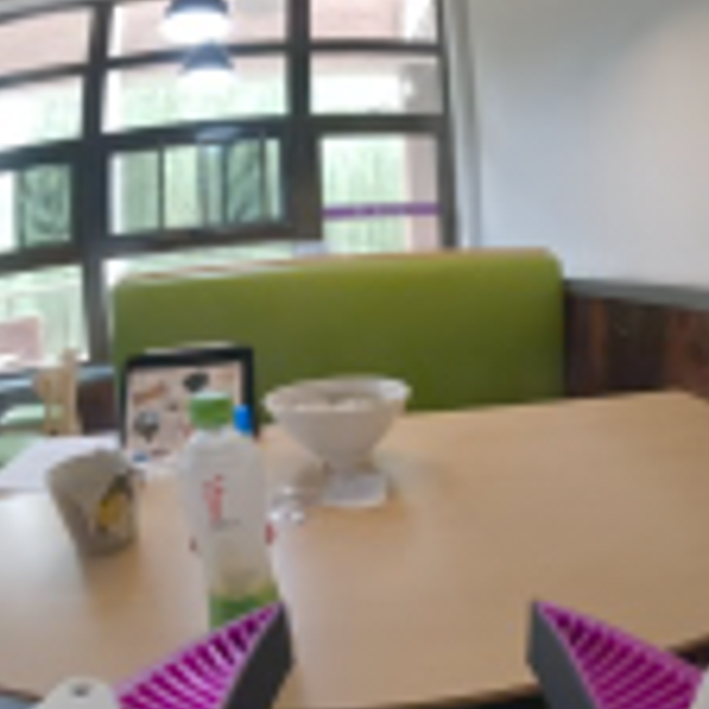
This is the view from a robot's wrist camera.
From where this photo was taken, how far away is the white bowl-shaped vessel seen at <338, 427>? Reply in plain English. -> The camera is 67.1 centimeters from the white bowl-shaped vessel seen at <338, 427>.
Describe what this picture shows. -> A gripper with purple ribbed fingers faces a wooden table holding a bottle, a cup, a bowl and a framed picture or screen, with a green bench and large windows behind.
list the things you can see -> I can see a white bowl, a patterned cup, a bottle with a green cap, a dark-framed picture or screen, a table, a green bench, windows and hanging lamps.
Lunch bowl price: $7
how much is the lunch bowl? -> $7
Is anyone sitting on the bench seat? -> No, the bench seat is empty.
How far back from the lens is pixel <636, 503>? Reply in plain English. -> I'd estimate 51.7 centimeters.
